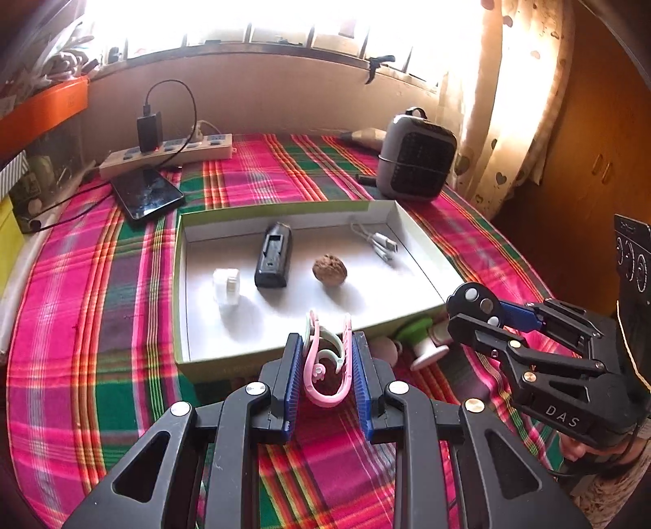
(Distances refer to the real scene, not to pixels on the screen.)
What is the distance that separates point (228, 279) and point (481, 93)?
0.588 m

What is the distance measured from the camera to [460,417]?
6.3cm

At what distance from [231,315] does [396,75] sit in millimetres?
689

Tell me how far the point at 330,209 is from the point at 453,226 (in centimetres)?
22.2

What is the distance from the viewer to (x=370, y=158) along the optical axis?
1.594ft

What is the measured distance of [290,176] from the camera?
0.354 m

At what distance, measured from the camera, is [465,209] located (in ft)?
1.387

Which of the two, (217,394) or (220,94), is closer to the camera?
(217,394)

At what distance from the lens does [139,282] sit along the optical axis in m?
0.183

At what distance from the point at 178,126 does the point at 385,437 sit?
23.41 inches

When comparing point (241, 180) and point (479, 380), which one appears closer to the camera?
point (479, 380)

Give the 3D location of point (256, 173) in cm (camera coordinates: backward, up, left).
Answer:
(-33.3, 14.9, 9.9)

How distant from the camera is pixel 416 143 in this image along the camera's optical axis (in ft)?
0.979

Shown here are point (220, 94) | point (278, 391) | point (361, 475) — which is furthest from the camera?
point (220, 94)

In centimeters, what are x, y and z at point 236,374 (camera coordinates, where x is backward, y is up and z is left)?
(-14.9, -6.5, 5.8)

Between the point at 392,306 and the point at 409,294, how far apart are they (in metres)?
0.028

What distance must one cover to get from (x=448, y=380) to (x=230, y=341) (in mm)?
177

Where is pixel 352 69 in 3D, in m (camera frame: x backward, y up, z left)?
(-0.446, 0.492, -0.066)

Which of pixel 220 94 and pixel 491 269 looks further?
pixel 220 94

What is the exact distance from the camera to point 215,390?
0.144m

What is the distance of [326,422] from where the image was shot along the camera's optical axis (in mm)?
145

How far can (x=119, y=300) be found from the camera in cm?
16.5

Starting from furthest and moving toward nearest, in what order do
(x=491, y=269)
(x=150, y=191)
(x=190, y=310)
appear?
(x=491, y=269)
(x=150, y=191)
(x=190, y=310)
